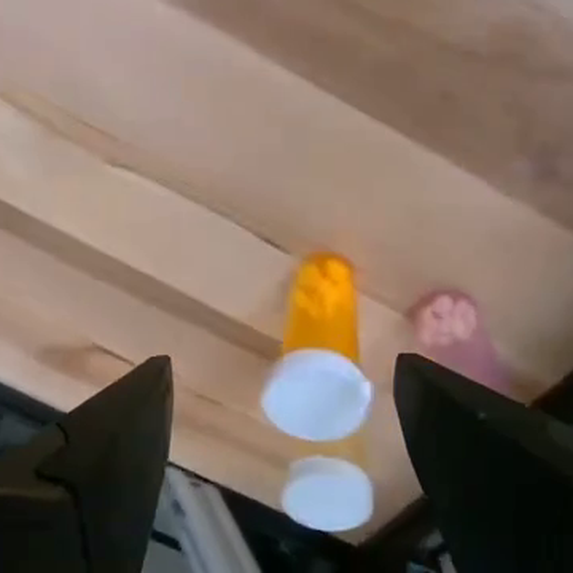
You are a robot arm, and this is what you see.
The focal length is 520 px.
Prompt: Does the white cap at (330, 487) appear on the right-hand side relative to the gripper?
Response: yes

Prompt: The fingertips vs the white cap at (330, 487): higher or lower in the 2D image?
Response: higher

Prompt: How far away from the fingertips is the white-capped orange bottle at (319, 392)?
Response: about 1 in

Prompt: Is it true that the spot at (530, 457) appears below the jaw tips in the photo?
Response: yes

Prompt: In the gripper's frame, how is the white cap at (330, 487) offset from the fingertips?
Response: 1 in to the right, 2 in down, 1 in forward

